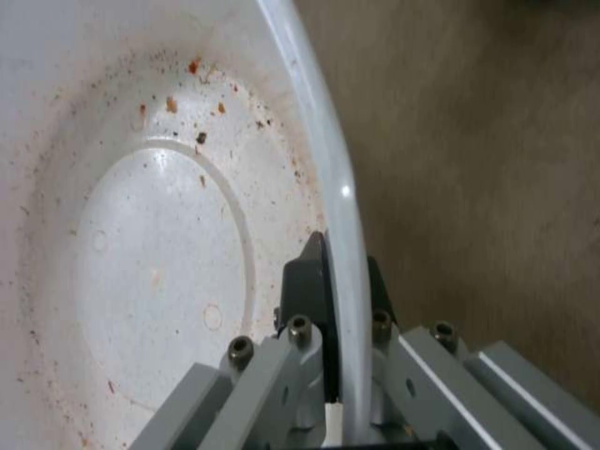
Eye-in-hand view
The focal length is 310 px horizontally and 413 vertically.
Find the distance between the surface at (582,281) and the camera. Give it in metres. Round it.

0.67 m

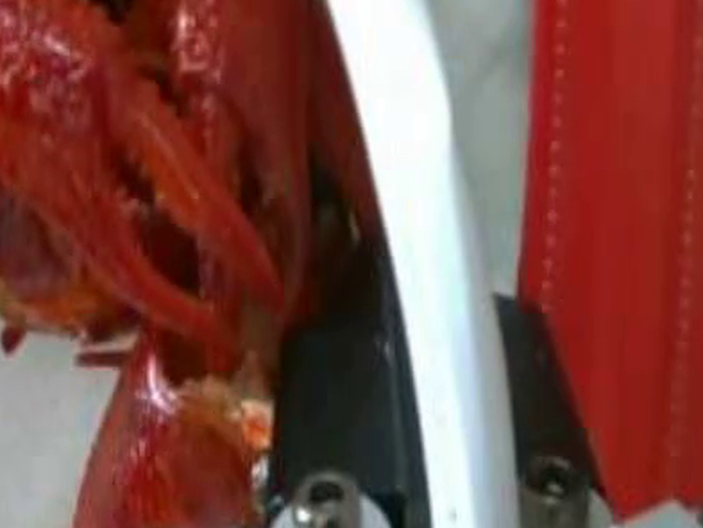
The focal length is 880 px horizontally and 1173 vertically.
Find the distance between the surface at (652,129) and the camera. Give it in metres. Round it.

0.14 m

